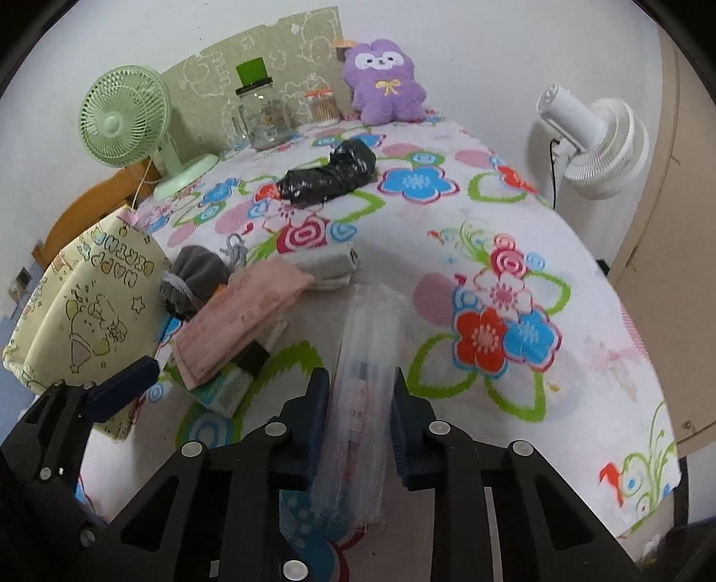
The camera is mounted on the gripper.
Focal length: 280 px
the folded white cloth located at <331, 264> or the surface at <348, 76> in front: the folded white cloth located at <331, 264>
the surface at <366, 346> or the surface at <185, 209> in front: the surface at <366, 346>
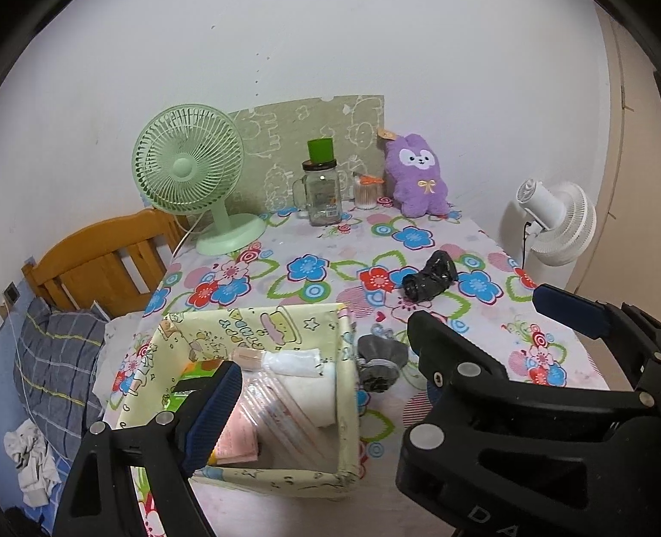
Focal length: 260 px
the small jar located at <367, 192> or the green desk fan located at <188, 169> in front: the green desk fan
the folded white cloth located at <304, 361> or the purple plush located at <418, 174> in front: the folded white cloth
